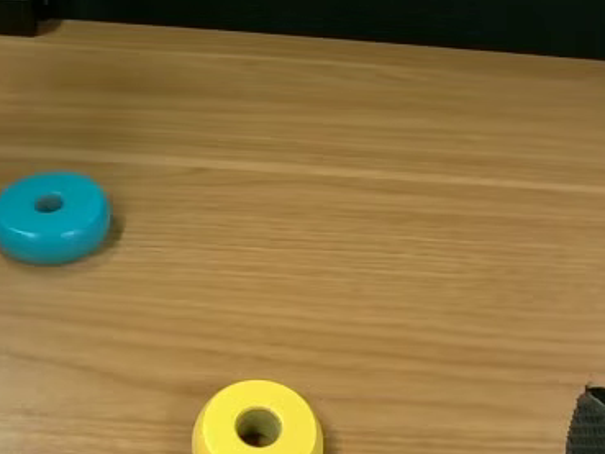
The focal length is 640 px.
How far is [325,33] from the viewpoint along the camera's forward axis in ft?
2.315

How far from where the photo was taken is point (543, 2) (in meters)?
0.682

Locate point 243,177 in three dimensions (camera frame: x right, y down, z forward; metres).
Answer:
(-0.038, -0.032, 0.405)

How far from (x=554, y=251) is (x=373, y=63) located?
26.1cm

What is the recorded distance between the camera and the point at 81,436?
25.2cm

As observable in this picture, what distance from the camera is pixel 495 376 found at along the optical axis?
0.302 metres

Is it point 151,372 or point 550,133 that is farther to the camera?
point 550,133

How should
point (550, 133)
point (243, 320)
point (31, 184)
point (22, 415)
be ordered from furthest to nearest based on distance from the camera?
point (550, 133) > point (31, 184) > point (243, 320) > point (22, 415)

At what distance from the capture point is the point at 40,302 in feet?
0.997

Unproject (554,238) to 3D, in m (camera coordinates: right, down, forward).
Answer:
(0.150, 0.006, 0.391)

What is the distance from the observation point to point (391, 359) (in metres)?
0.302

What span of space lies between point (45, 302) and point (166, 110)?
202 millimetres

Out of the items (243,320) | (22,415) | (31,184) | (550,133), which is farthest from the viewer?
(550,133)

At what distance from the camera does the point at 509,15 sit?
27.20 inches

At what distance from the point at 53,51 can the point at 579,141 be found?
16.97 inches

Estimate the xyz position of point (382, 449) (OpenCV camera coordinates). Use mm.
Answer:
(32, 90, 265)

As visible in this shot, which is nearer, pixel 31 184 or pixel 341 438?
pixel 341 438

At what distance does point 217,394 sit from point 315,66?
1.200 ft

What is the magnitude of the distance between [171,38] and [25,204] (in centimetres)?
29.0

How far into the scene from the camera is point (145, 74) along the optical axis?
0.506 m

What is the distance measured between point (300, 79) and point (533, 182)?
20.2 centimetres

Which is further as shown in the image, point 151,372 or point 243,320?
point 243,320

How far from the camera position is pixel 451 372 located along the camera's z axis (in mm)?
300
